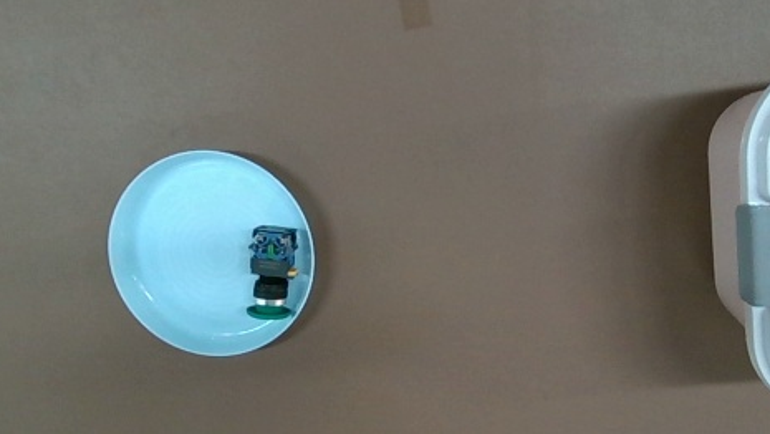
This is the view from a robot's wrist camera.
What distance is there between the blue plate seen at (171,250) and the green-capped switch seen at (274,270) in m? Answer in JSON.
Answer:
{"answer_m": 0.104}
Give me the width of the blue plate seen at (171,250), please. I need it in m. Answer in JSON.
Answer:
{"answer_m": 0.184}
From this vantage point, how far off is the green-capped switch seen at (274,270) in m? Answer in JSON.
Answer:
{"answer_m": 0.548}
